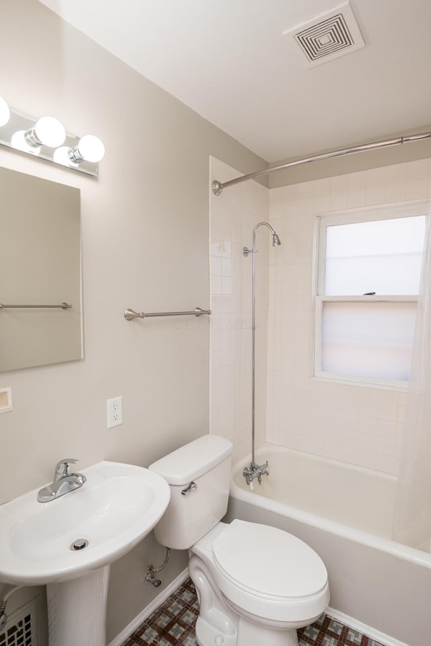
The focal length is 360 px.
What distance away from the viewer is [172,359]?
1.80 metres

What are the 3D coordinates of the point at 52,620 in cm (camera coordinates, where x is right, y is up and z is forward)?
(-53, -97, 116)

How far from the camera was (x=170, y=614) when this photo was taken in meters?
1.71

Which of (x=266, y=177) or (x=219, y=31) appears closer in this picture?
(x=219, y=31)

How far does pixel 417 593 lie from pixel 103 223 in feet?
6.61

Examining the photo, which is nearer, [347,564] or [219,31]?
[219,31]

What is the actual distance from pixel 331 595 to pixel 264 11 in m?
2.47

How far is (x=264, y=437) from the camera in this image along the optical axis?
8.89 feet

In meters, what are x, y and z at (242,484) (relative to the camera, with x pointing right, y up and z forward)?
(0.17, -1.03, 2.26)

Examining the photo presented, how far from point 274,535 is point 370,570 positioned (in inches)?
18.1

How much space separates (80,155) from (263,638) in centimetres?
191

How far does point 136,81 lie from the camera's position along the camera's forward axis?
1551 mm

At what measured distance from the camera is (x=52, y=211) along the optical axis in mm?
1224

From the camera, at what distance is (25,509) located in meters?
1.12

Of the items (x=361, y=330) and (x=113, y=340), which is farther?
(x=361, y=330)

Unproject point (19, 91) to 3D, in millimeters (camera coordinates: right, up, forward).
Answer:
(-629, 741, 1139)

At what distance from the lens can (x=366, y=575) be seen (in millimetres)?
1609

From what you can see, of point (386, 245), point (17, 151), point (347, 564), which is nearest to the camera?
point (17, 151)

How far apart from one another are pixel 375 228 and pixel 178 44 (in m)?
1.57

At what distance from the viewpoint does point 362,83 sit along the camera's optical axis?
64.7 inches

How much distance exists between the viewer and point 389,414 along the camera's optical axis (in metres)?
2.20

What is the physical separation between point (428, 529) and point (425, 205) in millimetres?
1740

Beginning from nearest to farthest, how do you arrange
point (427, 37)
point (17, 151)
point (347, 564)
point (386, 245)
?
point (17, 151), point (427, 37), point (347, 564), point (386, 245)
